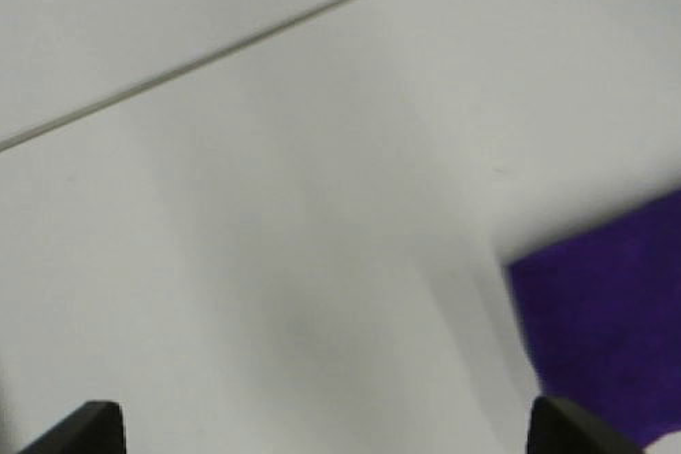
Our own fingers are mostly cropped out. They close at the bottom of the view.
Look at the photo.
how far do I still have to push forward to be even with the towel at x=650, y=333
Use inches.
About 8.7 inches
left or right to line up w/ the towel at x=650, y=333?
Right
